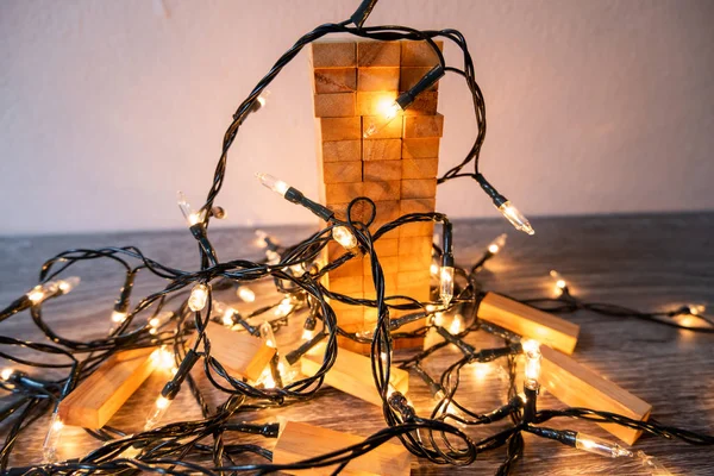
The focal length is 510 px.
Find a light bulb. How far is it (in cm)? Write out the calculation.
Location: (600, 446)
Edges: (575, 439), (632, 455)
Span in the image = √((632 − 575)² + (455 − 439)²) = 59 px
Real span ≈ 2.8 cm
Distance = focal length × real span ÷ span in the image = 510 × 2.8 ÷ 59 = 24.2 cm
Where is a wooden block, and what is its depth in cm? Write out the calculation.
Location: (590, 392)
Edges: (543, 362), (645, 420)
Span in the image = √((645 − 543)² + (420 − 362)²) = 117 px
Real span ≈ 6.3 cm
Distance = focal length × real span ÷ span in the image = 510 × 6.3 ÷ 117 = 27.5 cm
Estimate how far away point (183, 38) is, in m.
0.355
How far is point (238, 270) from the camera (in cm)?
27.0
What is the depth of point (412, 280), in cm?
30.0
